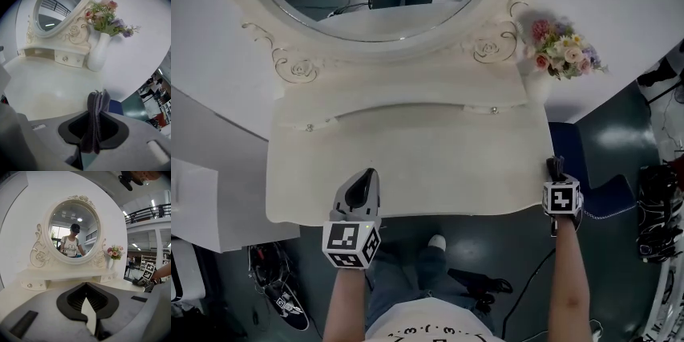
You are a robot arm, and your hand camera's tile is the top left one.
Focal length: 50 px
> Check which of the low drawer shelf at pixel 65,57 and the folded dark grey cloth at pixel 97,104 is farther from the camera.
the low drawer shelf
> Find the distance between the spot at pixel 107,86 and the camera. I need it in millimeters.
473mm
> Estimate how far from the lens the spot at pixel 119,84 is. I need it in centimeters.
43.0cm
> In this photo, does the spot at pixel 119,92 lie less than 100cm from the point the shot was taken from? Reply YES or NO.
YES
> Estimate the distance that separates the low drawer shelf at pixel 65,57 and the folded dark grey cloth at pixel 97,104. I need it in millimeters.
259mm
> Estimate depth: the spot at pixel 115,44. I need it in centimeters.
22.8cm
